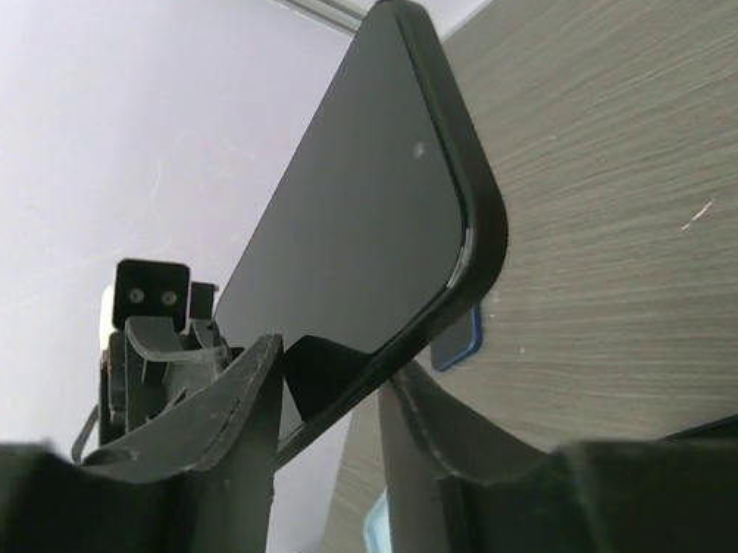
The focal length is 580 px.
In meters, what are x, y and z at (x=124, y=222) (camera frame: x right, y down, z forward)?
(-0.291, -0.064, 0.668)

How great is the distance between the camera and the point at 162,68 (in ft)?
2.297

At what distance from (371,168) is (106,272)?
62.0 centimetres

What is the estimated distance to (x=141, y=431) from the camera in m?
0.085

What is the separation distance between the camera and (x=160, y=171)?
690 mm

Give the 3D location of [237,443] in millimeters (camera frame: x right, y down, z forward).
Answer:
(-19, 24, 82)

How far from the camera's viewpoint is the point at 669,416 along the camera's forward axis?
330mm

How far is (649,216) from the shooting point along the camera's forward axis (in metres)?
0.387

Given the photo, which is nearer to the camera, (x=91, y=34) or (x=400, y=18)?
(x=400, y=18)

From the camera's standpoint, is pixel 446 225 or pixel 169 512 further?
pixel 446 225

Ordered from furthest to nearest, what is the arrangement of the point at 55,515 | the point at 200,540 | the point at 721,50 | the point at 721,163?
the point at 721,50, the point at 721,163, the point at 200,540, the point at 55,515

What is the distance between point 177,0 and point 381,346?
0.748 m

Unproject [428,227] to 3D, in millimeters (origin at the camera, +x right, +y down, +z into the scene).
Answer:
(9, -8, 94)

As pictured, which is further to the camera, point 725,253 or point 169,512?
point 725,253

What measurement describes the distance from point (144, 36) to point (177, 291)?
0.507 m

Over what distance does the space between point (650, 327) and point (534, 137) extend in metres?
0.234

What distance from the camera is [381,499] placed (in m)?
0.572

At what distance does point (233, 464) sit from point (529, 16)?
631 millimetres

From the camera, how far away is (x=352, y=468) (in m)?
0.659

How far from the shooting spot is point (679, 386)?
330 millimetres

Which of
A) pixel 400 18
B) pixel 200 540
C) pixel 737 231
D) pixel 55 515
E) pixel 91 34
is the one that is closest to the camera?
pixel 55 515

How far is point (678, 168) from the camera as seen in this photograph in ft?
1.237

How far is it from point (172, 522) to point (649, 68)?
1.545ft
